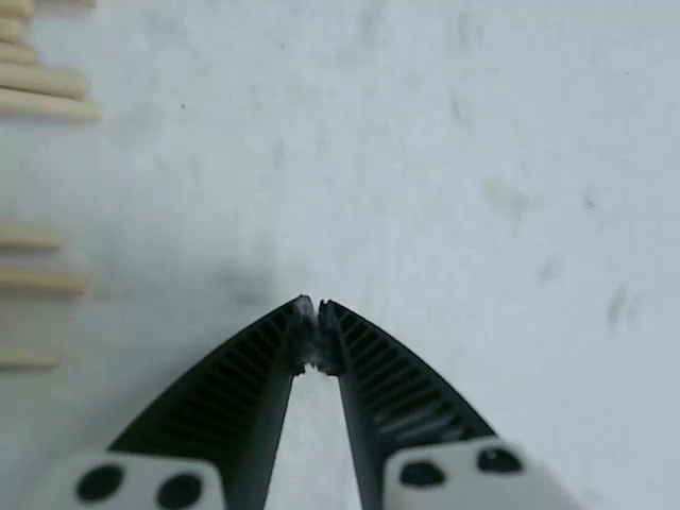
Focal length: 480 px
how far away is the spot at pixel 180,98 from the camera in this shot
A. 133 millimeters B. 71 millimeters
A.

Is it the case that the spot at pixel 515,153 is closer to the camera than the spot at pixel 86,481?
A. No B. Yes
A.

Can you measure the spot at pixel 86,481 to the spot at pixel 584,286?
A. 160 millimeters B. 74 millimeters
A.

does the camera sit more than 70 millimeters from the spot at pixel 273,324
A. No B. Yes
B.

